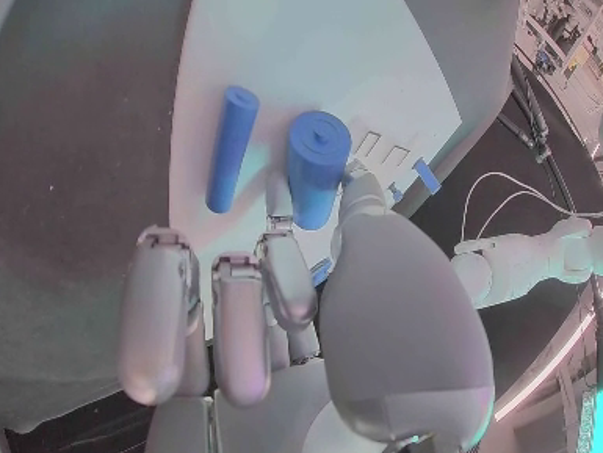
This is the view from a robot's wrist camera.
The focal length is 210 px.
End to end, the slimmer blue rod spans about 49 millimetres.
